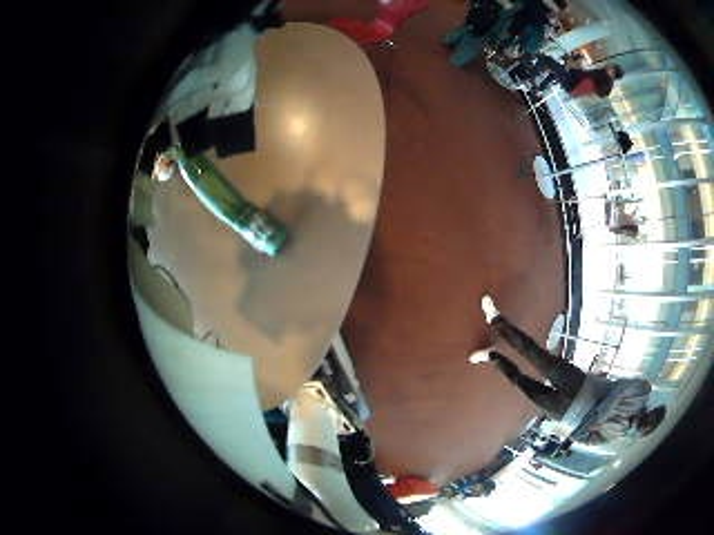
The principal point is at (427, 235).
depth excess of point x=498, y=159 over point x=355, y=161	1.27 metres
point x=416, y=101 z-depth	1.11 metres
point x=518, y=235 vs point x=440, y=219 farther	Point x=518, y=235
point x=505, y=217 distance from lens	1.44 metres
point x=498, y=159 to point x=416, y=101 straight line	0.92 metres
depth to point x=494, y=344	1.30 metres
